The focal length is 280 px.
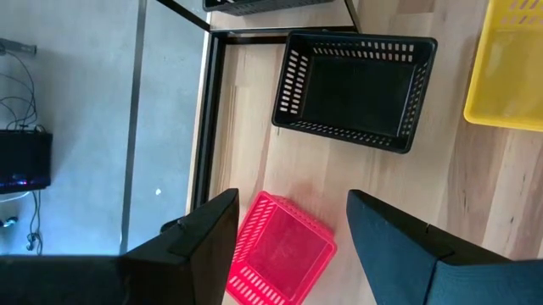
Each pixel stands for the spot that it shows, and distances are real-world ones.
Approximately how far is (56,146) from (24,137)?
0.221 m

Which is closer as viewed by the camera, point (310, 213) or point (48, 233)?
point (310, 213)

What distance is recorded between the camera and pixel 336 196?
35.7 cm

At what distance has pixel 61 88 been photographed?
7.210 feet

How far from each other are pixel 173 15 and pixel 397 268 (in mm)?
1901

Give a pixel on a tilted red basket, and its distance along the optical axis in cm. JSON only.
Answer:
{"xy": [280, 253], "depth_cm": 40.0}

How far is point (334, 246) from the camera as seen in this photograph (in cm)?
30.6

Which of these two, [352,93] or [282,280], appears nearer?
[352,93]

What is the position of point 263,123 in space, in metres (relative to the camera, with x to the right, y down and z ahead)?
(-0.015, -0.046, 0.400)

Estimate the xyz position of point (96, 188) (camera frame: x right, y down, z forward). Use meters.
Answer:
(-1.344, 0.253, 2.068)

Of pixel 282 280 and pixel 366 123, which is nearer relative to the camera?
pixel 366 123

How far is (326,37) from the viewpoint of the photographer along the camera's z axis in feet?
0.995

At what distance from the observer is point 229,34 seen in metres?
0.406

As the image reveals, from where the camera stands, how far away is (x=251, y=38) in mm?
401

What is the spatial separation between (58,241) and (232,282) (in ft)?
8.832

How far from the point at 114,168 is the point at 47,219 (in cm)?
107.5

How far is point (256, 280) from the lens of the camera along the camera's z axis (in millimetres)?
416

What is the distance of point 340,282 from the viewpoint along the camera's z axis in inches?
14.22
